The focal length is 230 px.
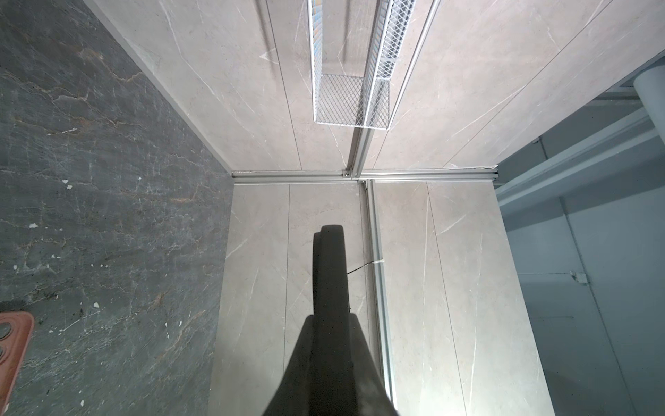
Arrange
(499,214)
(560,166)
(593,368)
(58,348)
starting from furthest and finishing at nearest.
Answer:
1. (593,368)
2. (560,166)
3. (499,214)
4. (58,348)

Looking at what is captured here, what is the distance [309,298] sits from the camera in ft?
2.428

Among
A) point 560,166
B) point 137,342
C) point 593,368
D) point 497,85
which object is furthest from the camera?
point 593,368

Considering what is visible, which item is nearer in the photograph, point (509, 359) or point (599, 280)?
point (509, 359)

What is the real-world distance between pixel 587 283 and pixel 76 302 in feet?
11.770

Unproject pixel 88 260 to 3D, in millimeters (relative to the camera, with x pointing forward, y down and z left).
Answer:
(297, 62, 309)

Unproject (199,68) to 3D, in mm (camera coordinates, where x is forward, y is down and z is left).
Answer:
(418, -240, 244)

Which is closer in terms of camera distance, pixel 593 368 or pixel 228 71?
pixel 228 71

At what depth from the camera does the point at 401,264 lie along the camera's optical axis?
0.771m

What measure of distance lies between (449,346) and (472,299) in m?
0.152

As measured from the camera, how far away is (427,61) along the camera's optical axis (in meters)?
0.420

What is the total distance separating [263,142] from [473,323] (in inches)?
31.56

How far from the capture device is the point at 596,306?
90.70 inches

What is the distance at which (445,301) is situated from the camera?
0.741 meters

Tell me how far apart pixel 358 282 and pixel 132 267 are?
0.568 m

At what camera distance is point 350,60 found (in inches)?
16.36

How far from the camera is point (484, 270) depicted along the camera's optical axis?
768mm

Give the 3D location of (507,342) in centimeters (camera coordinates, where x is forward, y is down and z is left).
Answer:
(70.6, 36.9, -51.6)

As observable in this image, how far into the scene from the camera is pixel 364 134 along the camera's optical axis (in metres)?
0.590

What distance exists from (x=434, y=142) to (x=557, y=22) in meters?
0.336

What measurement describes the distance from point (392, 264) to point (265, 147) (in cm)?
52.5

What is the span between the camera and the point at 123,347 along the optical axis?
1.153ft

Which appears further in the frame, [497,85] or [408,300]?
[408,300]
